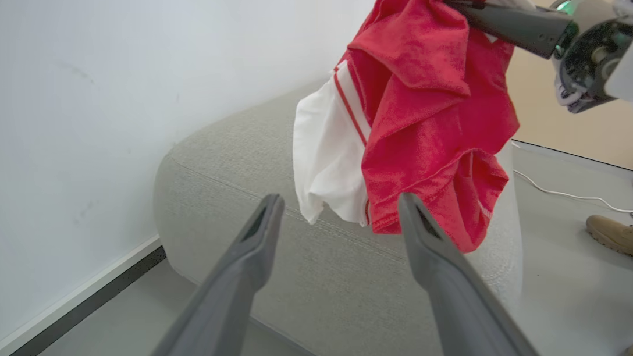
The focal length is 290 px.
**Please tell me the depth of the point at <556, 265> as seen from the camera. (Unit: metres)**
About 0.764 metres

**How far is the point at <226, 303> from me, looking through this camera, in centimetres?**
About 6.7 centimetres

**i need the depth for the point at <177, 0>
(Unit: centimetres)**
About 52.7 centimetres

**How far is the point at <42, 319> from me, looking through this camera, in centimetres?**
About 48.2 centimetres

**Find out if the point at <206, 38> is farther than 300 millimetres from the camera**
Yes

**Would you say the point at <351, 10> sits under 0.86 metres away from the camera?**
No

